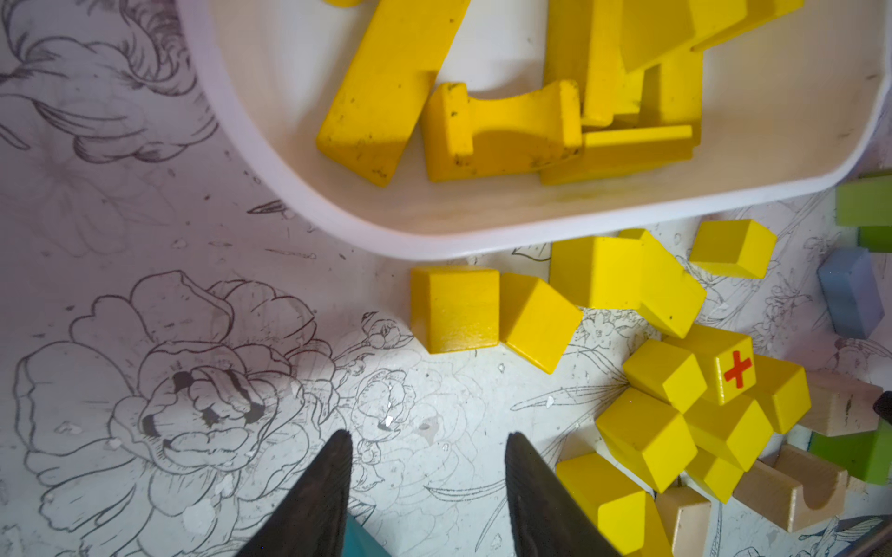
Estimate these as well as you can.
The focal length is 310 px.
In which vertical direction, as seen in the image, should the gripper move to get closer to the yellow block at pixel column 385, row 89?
Up
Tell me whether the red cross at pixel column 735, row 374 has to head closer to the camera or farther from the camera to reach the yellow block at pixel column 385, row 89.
Closer
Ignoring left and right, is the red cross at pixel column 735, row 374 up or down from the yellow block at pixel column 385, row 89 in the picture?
Down
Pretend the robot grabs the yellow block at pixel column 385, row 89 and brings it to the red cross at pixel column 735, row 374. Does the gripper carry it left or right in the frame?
Right
